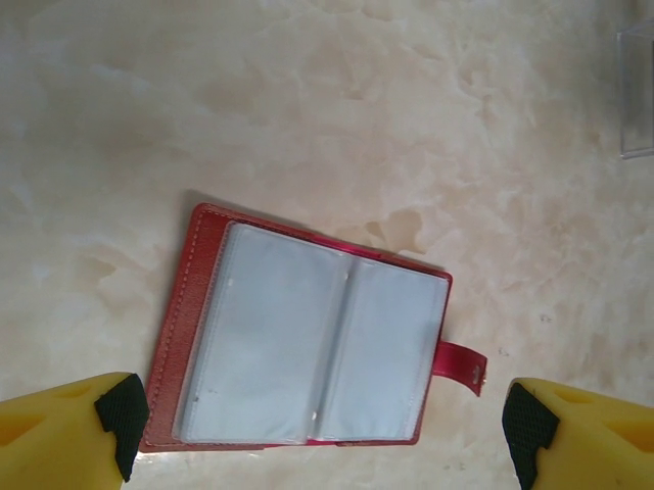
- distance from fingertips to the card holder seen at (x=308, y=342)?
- Close to 9.8 cm.
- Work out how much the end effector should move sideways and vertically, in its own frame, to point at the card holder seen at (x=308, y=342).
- Move 0.7 cm to the left and 5.2 cm down.
